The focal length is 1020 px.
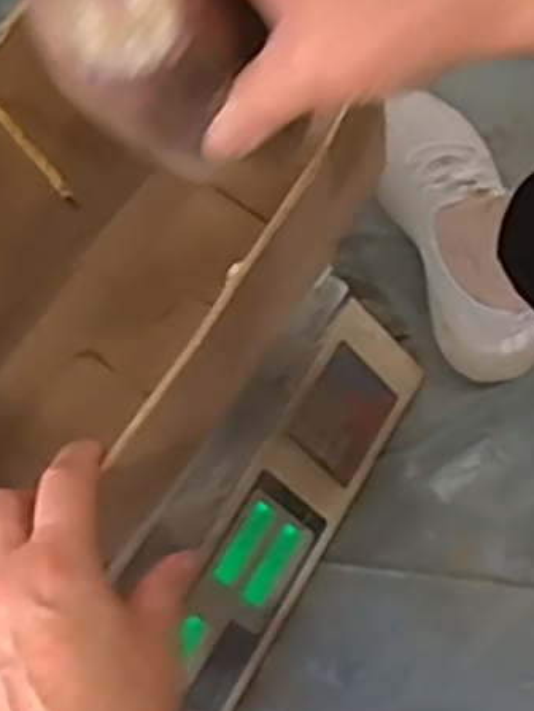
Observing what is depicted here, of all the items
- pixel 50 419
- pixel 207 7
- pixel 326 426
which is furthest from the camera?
pixel 326 426

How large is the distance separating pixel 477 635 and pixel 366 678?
8.3 centimetres

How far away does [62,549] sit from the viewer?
33.9 cm

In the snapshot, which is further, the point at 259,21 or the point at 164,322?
the point at 164,322

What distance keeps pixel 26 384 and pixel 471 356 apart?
319mm

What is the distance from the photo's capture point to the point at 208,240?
0.68 metres

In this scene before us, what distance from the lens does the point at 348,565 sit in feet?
2.37

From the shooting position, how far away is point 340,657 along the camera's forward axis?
71.3 cm

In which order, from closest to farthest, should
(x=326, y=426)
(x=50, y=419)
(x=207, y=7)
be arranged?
(x=207, y=7)
(x=50, y=419)
(x=326, y=426)

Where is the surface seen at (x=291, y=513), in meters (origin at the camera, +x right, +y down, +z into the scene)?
(0.017, 0.107, 0.700)

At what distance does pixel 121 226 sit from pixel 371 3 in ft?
1.33

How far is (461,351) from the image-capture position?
75.1cm

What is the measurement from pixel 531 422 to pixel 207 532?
26.3cm

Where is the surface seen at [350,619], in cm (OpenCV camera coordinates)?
(5.7, 18.2, 71.6)

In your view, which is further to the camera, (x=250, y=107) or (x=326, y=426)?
(x=326, y=426)

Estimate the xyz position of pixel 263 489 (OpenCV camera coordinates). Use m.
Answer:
(-0.003, 0.088, 0.682)

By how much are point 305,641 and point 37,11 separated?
0.52 metres

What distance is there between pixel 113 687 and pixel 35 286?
1.263 ft

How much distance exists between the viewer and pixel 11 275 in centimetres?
63.3

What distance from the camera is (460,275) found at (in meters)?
0.71

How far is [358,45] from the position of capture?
0.29m

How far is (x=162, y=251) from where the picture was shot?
677 millimetres

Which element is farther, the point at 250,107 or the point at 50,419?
the point at 50,419
